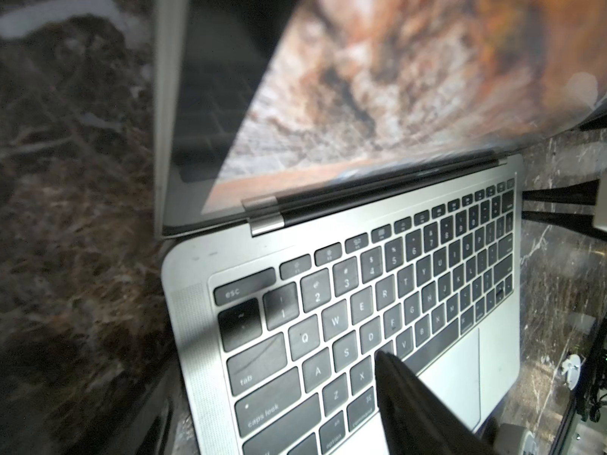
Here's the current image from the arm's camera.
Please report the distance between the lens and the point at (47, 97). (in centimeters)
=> Roughly 6.5 centimeters from the viewpoint.
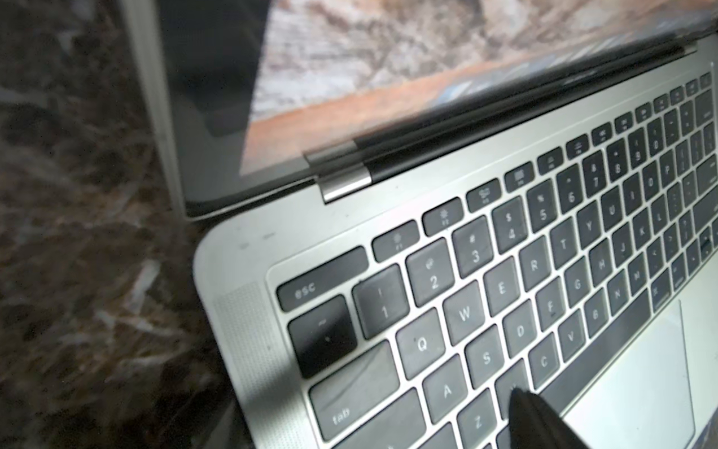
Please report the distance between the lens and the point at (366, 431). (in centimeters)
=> Roughly 11.5 centimeters from the viewpoint.
